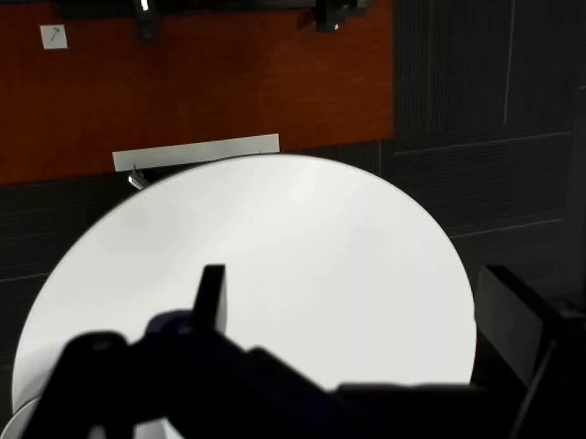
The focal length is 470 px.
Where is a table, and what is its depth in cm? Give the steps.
Location: (310, 222)
Endpoints: (25, 322), (456, 252)
Size in pixels = √((456 - 25)² + (322 - 252)²) = 437 px
Physical size ≈ 52.6 cm
Depth = focal length · physical size / size in pixels = 470 · 52.6 / 437 = 56.6 cm
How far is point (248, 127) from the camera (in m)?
1.168
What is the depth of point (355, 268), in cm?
58.1
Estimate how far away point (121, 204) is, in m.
0.483
